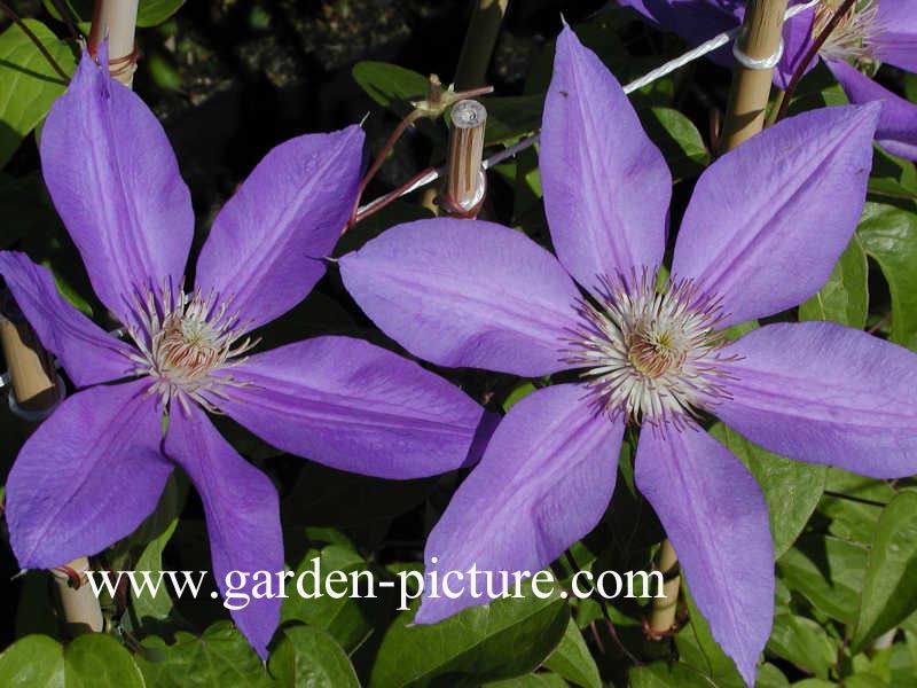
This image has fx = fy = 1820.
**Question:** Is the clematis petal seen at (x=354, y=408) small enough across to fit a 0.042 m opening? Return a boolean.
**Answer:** true

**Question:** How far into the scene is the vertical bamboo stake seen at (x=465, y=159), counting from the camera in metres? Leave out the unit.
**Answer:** 0.447

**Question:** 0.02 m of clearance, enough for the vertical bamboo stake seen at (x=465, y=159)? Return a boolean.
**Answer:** true

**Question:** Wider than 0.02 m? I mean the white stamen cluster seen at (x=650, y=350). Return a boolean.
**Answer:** true

